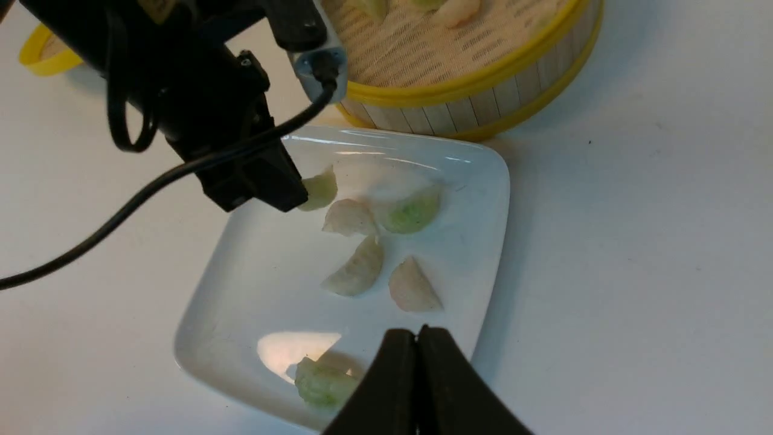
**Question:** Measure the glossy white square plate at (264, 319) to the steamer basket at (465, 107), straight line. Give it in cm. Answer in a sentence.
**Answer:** Going straight from the glossy white square plate at (264, 319) to the steamer basket at (465, 107) covers 23.2 centimeters.

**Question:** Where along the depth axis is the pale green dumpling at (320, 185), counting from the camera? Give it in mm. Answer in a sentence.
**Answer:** The camera sees the pale green dumpling at (320, 185) at a depth of 424 millimeters.

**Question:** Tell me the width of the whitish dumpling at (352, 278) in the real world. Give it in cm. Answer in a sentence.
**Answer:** Width-wise, the whitish dumpling at (352, 278) comes in at 2.6 centimeters.

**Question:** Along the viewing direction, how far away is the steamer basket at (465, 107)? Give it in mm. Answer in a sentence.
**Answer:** Measured from the camera, the steamer basket at (465, 107) is 416 millimeters away.

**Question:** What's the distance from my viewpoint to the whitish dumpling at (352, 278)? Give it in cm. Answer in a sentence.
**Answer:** The camera sees the whitish dumpling at (352, 278) at a depth of 41.8 centimeters.

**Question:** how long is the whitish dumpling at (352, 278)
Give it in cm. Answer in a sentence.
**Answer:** Lengthwise, the whitish dumpling at (352, 278) comes in at around 5.0 centimeters.

